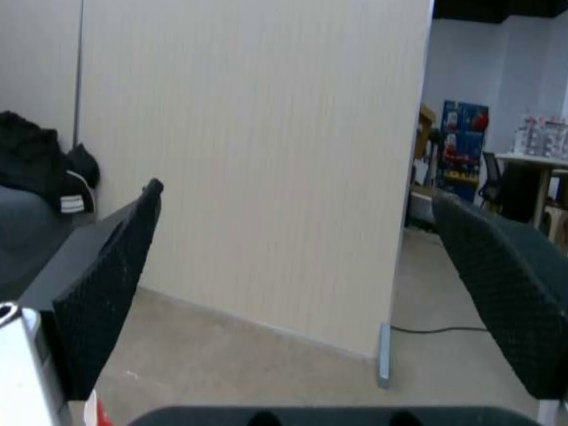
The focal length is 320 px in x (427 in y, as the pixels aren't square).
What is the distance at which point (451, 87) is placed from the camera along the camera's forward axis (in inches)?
245.01

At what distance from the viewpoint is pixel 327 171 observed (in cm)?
110.3

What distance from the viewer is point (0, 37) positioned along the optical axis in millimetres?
1284

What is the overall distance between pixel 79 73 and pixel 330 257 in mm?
1132

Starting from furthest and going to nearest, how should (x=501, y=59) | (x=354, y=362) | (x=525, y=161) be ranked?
(x=501, y=59) > (x=525, y=161) > (x=354, y=362)

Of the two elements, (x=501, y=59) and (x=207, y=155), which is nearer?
(x=207, y=155)

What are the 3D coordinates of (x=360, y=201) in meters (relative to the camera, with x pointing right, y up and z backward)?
(0.259, 0.029, -1.093)

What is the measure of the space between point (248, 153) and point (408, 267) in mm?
1516

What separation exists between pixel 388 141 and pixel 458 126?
229.58 inches

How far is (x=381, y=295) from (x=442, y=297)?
2.930 feet

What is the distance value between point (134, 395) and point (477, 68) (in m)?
7.177

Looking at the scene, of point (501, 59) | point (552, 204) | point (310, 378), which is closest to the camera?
point (310, 378)

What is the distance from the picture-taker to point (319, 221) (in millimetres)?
1123

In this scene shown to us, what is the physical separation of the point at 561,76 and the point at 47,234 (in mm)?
7700

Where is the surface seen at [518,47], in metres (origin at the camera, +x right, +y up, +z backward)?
(4.446, 2.346, -6.045)

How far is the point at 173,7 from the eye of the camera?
114.9 cm

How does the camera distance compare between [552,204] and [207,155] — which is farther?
[552,204]

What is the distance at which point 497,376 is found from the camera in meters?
1.164

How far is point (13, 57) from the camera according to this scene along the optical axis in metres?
1.284

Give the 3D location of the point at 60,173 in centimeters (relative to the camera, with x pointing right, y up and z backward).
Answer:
(-83.7, 11.2, -116.1)

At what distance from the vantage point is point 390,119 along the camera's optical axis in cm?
105.1

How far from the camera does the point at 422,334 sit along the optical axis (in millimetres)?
1350

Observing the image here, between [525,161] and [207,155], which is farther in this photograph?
[525,161]
